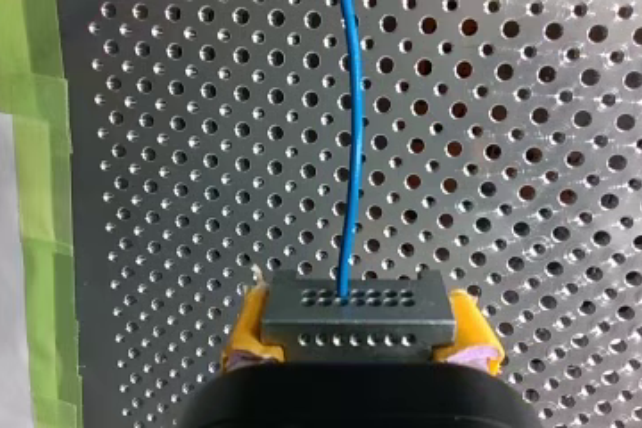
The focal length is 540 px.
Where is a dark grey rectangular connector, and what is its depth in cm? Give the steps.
Position in the image: (386, 325)
Endpoints: (264, 316), (452, 316)
Span in the image = 452 - 264 = 188 px
True span ≈ 4.2 cm
Distance from the camera = focal length × true span / span in the image = 540 × 4.2 / 188 = 12.1 cm
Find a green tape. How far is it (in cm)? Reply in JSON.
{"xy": [20, 20], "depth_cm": 31.9}
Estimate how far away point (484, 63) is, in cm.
27.1
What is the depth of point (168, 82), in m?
0.310
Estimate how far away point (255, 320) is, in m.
0.129
